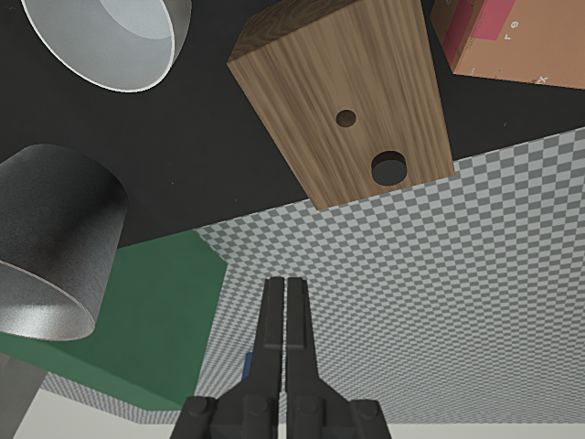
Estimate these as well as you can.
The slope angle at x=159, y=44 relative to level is 76 deg.
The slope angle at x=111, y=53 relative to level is 83 deg.
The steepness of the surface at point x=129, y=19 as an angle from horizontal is 0 deg.
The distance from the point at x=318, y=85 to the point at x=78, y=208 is 18.9 centimetres.
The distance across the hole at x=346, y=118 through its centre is 1.0 centimetres.
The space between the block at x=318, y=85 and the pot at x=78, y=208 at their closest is 15.2 centimetres.
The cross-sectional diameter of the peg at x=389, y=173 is 1.8 centimetres.
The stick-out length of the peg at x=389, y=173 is 0.7 centimetres.
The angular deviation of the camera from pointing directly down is 49 deg.
